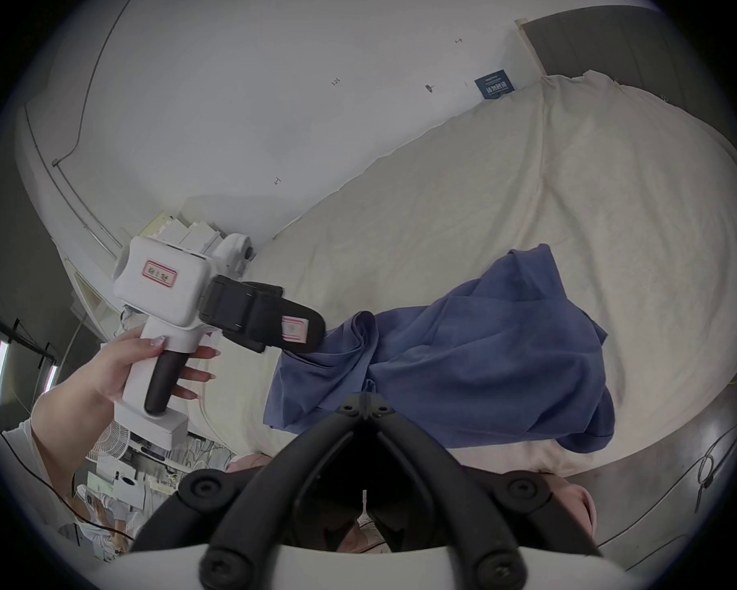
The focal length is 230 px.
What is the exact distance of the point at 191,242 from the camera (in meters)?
1.221

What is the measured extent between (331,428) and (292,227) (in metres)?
1.222

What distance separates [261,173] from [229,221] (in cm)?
51.1

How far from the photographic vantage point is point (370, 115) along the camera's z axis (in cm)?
89.5

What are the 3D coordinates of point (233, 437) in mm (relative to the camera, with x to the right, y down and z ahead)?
(-340, 360, 441)

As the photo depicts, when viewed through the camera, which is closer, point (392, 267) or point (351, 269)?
point (392, 267)

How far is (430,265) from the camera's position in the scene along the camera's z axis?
0.329 meters

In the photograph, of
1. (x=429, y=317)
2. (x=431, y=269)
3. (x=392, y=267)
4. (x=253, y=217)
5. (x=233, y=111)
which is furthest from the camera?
(x=253, y=217)

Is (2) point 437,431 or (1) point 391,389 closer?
(2) point 437,431

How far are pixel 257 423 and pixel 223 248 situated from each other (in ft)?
1.177

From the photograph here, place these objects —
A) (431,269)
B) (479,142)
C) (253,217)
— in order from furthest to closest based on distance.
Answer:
1. (253,217)
2. (479,142)
3. (431,269)

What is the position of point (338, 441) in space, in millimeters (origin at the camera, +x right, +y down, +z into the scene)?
(-10, 50, 68)

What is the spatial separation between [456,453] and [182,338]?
0.266m

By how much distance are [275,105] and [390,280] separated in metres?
1.196

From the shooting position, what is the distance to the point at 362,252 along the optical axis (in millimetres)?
476

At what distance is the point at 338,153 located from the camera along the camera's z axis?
3.466 feet

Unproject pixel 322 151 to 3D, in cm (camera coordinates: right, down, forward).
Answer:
(-24.4, -76.4, 105.5)

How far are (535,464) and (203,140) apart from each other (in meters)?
1.821

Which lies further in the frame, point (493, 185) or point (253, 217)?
point (253, 217)

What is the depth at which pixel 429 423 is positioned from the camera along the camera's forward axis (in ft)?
0.586

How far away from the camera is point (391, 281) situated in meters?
0.362

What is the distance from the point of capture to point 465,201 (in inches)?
14.16

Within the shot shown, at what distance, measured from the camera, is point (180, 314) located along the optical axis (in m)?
0.142
